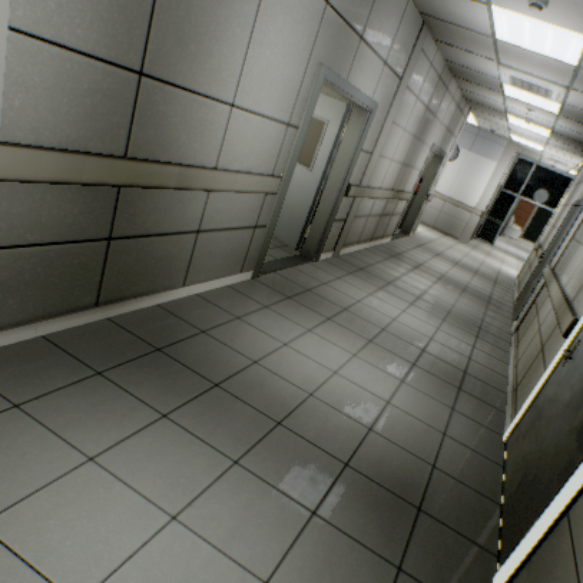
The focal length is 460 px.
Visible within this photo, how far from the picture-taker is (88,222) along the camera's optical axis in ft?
9.61

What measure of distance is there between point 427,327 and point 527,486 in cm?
329

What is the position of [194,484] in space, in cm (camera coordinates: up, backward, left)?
(-96, -222, 47)

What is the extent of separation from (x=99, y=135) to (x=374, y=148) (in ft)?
15.3

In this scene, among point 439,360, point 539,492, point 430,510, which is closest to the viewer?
point 539,492

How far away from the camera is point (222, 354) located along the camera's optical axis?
345cm

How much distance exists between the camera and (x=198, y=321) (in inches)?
150

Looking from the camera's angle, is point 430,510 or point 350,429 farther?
point 350,429

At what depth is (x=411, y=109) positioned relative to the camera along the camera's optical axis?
24.2 ft

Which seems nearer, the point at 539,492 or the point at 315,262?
the point at 539,492

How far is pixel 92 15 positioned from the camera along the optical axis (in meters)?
2.43

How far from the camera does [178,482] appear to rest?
2.21 meters

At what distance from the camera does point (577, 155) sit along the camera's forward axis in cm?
1098

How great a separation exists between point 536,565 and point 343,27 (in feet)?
14.9

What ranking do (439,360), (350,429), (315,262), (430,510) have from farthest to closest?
(315,262) > (439,360) > (350,429) > (430,510)

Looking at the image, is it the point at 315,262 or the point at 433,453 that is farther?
the point at 315,262

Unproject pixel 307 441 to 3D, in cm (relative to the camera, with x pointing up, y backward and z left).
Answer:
(-96, -281, -11)

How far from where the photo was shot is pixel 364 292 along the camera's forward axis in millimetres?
6105

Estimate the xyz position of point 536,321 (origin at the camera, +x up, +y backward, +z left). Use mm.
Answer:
(-380, -5374, -3019)

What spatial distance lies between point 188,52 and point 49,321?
1861mm

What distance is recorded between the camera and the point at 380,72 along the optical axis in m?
5.68

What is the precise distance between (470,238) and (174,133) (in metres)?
14.3

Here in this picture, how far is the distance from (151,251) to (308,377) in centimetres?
151
